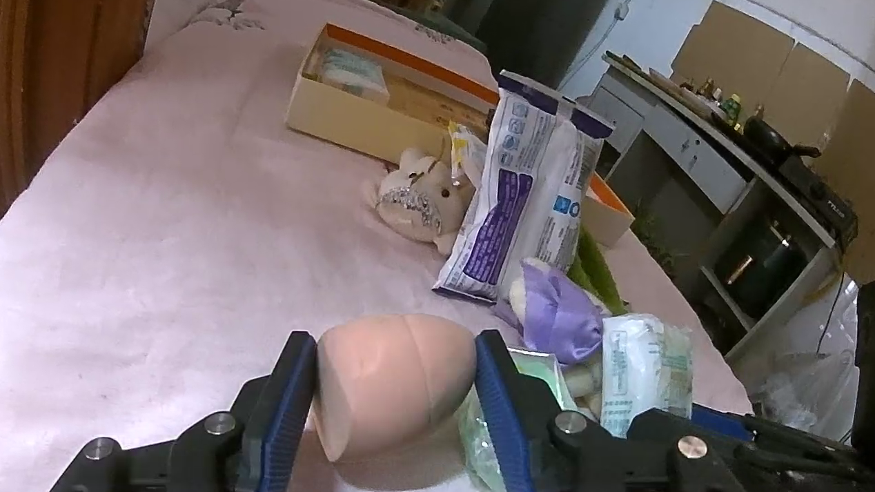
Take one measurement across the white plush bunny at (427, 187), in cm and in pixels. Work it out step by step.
True size ≈ 4.4 cm
Opposite edges: (404, 237), (441, 161)
Size in the image = sqrt((441 - 404)^2 + (237 - 161)^2) = 85 px
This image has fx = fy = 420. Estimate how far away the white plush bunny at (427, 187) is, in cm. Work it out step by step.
Depth = focal length * true size / size in the image = 420 * 4.4 / 85 = 21.7 cm
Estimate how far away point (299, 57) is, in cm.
38.9
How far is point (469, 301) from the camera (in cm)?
20.5
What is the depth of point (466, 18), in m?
2.251
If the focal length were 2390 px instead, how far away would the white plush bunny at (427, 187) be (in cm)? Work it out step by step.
Depth = focal length * true size / size in the image = 2390 * 4.4 / 85 = 123.7 cm
